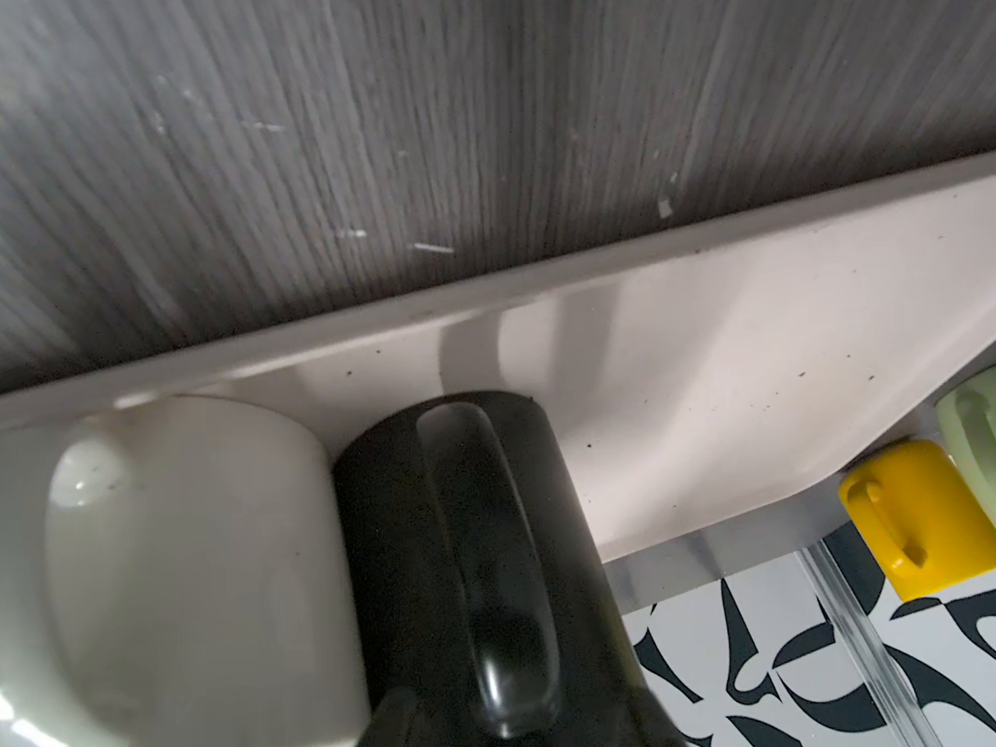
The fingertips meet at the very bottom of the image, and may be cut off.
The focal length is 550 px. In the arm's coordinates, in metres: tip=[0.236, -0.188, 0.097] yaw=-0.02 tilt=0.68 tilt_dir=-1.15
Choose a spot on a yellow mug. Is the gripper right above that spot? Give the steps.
Yellow mug: at (917, 516)
Spot straight below the gripper: (466, 579)
Offset right in the picture ≈ 0.319 m
Offset up in the picture ≈ -0.276 m, ignoring height (the point only appears above the landing spot because of the viewpoint)
Picture right, in the arm's axes = (cos(yaw), sin(yaw)) = (cos(-0.02), sin(-0.02)) = (1.000, -0.020)
Picture up, in the arm's axes = (-sin(yaw), cos(yaw)) = (0.020, 1.000)
Move = offset right · picture right + offset up · picture up = 0.319 · (1.000, -0.020) + (-0.276) · (0.020, 1.000) = (0.313, -0.282) m
New position = tip + move = (0.236, -0.188) + (0.313, -0.282) = (0.549, -0.470) m
Length of the move = √(0.313² + (-0.282)²) = 0.421 m
Lined up (within 0.02 m)? 0.421 ≥ 0.02, so no
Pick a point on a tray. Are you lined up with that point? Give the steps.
Tray: at (720, 352)
Spot straight below the gripper: (466, 579)
Offset right in the picture ≈ 0.110 m
Offset up in the picture ≈ -0.059 m, ignoring height (the point only appears above the landing spot because of the viewpoint)
Picture right, in the arm's axes = (cos(yaw), sin(yaw)) = (cos(-0.02), sin(-0.02)) = (1.000, -0.020)
Picture up, in the arm's axes = (-sin(yaw), cos(yaw)) = (0.020, 1.000)
Move = offset right · picture right + offset up · picture up = 0.110 · (1.000, -0.020) + (-0.059) · (0.020, 1.000) = (0.109, -0.061) m
New position = tip + move = (0.236, -0.188) + (0.109, -0.061) = (0.345, -0.249) m
Length of the move = √(0.109² + (-0.061)²) = 0.125 m
Lined up (within 0.02 m)? 0.125 ≥ 0.02, so no
